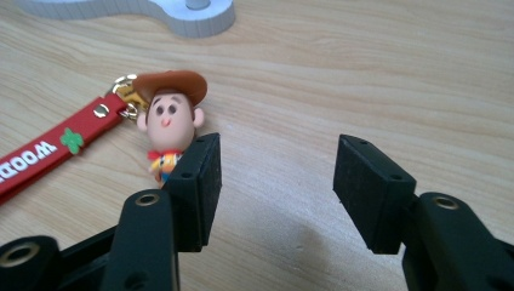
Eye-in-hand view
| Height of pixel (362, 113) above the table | 0.000 metres |
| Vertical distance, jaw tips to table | 0.028 metres |
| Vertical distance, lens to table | 0.124 metres |
